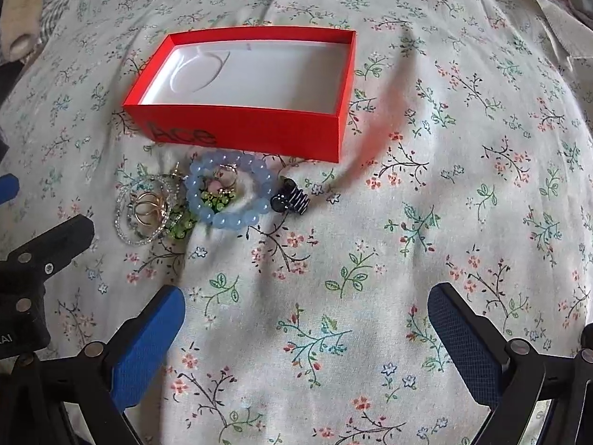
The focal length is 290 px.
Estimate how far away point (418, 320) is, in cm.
17.5
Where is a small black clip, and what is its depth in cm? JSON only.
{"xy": [292, 199], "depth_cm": 19.8}
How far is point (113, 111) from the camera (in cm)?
24.8
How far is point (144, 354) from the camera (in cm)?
7.0
